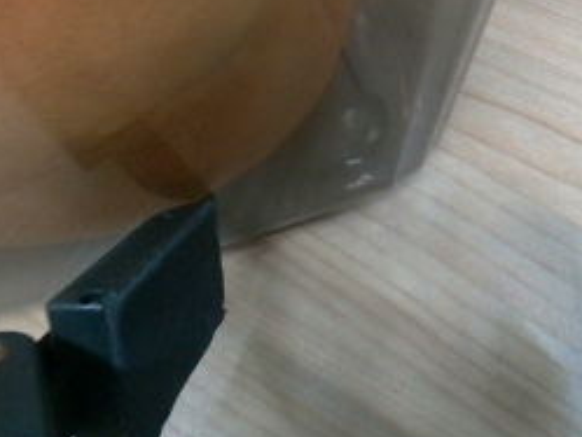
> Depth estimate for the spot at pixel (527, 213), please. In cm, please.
12.5 centimetres
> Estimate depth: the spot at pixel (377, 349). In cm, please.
11.4 centimetres
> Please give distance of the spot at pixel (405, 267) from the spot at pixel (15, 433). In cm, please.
8.9 centimetres
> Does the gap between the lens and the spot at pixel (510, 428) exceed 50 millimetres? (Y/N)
Y
